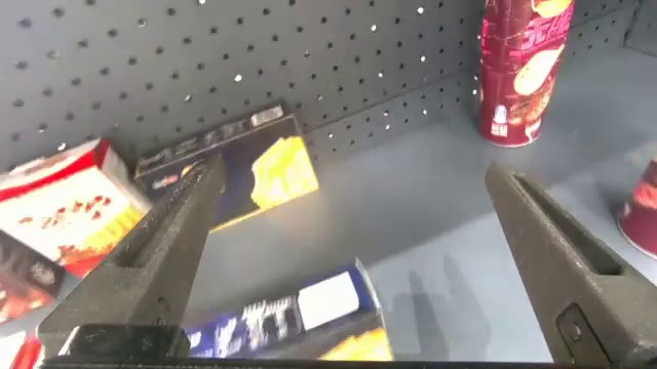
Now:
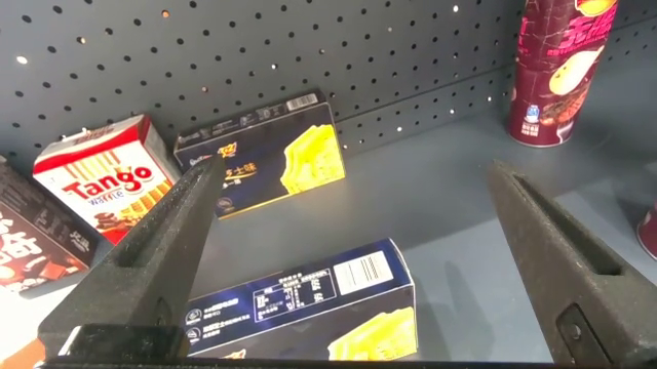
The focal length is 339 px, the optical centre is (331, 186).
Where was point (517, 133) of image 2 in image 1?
[488, 134]
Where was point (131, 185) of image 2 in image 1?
[92, 213]
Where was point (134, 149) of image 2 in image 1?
[93, 175]
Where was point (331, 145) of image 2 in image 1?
[301, 156]
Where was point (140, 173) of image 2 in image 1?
[100, 201]
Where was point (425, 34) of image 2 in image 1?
[389, 39]
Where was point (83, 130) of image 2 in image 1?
[37, 158]
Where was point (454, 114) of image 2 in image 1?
[426, 116]
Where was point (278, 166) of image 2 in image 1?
[247, 182]
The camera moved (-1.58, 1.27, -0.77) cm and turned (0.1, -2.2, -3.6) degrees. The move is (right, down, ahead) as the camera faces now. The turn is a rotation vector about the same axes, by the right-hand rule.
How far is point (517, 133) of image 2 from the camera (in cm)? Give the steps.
Match in image 1: (488, 134)
Lens distortion: small
Without the rotation = (488, 134) rotated by (-0.1, 2.2, 3.6) degrees = (507, 144)
Disparity in y = 144 - 133 = 11 px
Pixels from centre = 144 - 186 = -42 px
Depth = (focal length * move down - pixels from centre * move ahead) / disparity = (339 * 1.27 - (-42) * (-0.77)) / 11 = (430.53 - 32.34) / 11 = 398.19 / 11 = 36.2 cm
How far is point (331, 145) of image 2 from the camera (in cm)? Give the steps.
Match in image 1: (301, 156)
Lens distortion: small
Without the rotation = (301, 156) rotated by (-0.1, 2.2, 3.6) degrees = (316, 155)
Disparity in x = 316 - 331 = -15 px
Pixels from centre = 316 - 331 = -15 px
Depth = (focal length * move right - pixels from centre * move ahead) / disparity = (339 * (-1.58) - (-15) * (-0.77)) / (-15) = (-535.62 - 11.55) / (-15) = -547.17 / (-15) = 36.5 cm
